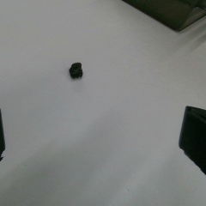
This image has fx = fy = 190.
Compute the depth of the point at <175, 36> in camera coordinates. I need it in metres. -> ~0.269m
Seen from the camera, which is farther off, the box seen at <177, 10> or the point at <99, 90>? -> the box seen at <177, 10>
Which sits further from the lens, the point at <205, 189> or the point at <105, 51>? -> the point at <105, 51>
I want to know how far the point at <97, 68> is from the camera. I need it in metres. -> ~0.197m
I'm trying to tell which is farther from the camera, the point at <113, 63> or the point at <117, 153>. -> the point at <113, 63>
